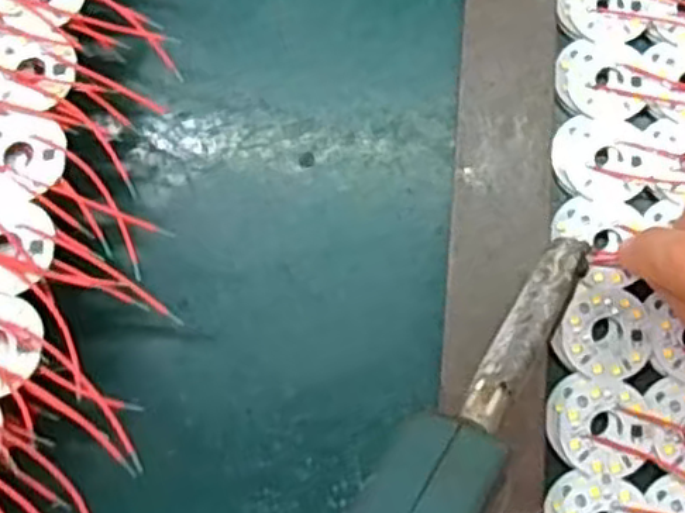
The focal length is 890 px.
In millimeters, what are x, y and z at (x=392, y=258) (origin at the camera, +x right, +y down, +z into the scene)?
(19, 0, 322)

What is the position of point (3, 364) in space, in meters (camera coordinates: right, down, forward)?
(-0.101, 0.031, 0.300)

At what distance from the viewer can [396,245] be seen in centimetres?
32.2

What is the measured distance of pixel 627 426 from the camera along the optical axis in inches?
11.55

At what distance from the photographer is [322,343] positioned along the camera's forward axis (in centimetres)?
32.2

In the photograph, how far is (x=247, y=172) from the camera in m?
0.334

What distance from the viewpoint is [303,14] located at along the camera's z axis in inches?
13.52

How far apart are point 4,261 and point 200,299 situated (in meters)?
0.063

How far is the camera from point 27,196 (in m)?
0.309

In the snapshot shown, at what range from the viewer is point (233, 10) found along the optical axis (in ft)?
1.138

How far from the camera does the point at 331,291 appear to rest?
0.324 metres

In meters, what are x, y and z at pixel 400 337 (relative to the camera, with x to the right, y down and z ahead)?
(0.021, 0.027, 0.317)

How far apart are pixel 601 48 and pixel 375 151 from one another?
0.093 meters

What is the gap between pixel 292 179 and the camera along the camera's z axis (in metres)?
0.332
